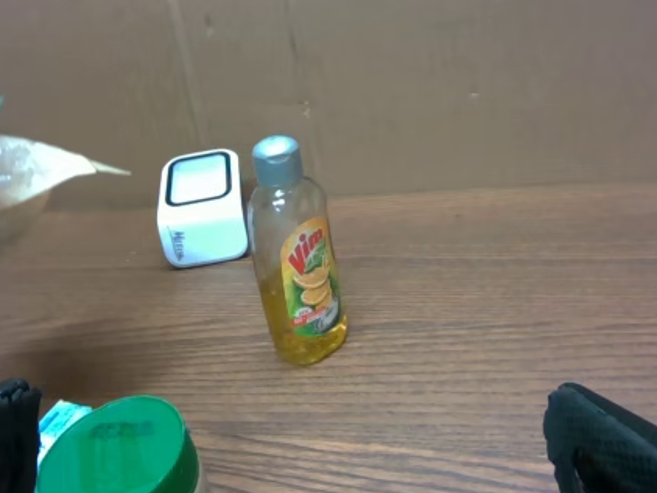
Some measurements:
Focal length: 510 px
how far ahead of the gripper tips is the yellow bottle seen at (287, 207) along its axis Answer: Close to 0.232 metres.
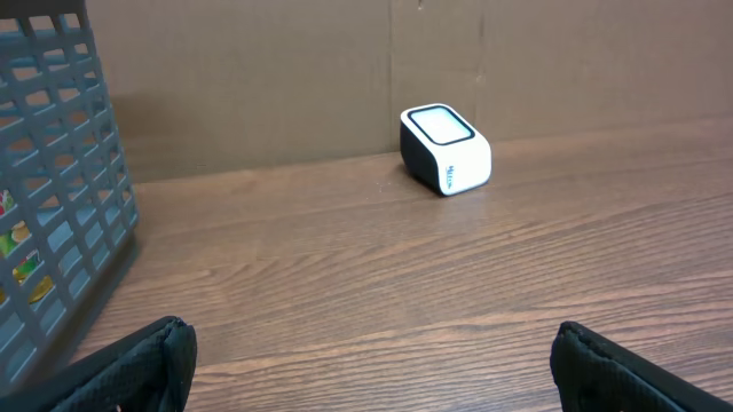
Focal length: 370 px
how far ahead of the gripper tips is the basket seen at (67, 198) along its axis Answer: Close to 0.188 metres.
